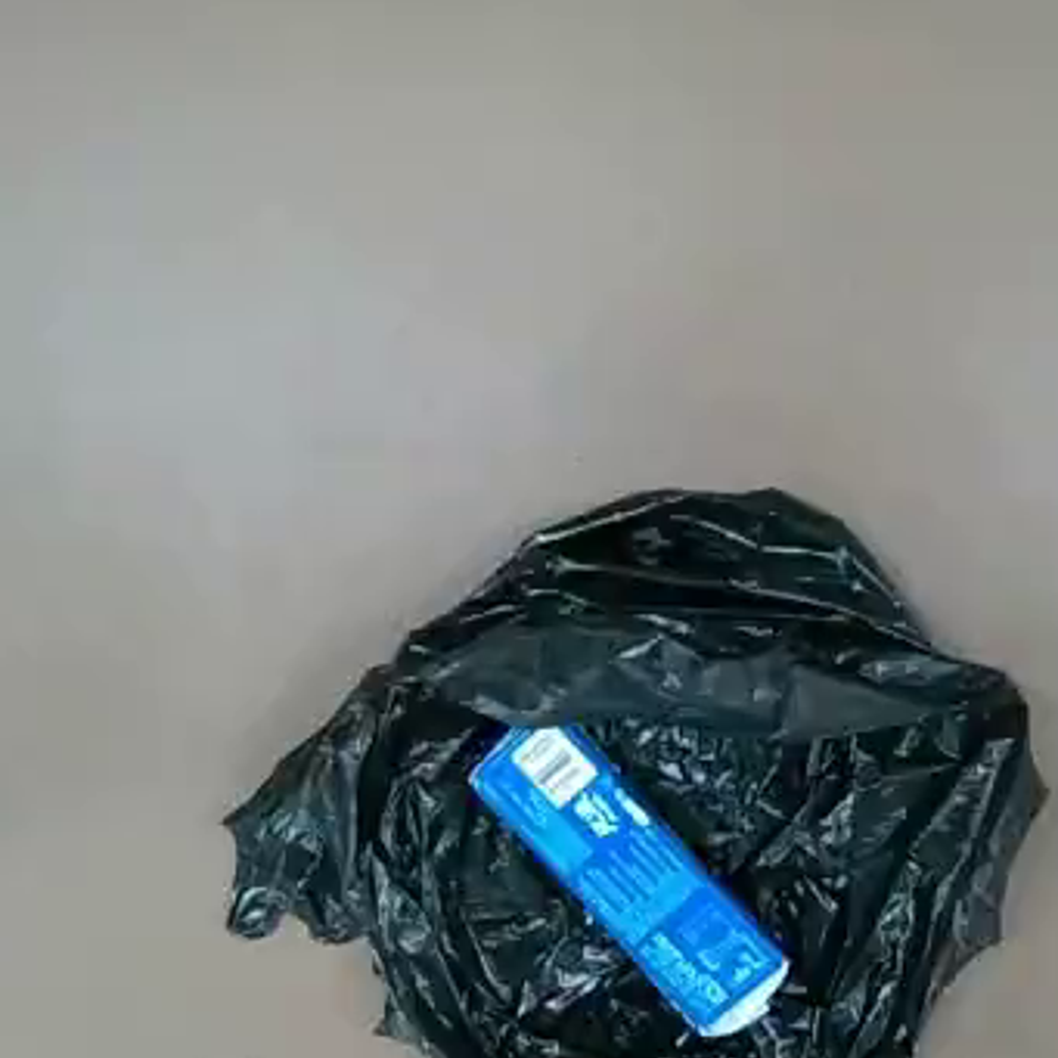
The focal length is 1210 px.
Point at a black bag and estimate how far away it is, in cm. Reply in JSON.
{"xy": [901, 783], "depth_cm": 62.7}
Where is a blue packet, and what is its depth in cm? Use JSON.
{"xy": [628, 879], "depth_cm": 58.4}
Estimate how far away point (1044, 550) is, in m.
0.622
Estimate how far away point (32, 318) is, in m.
0.592
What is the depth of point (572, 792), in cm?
57.6
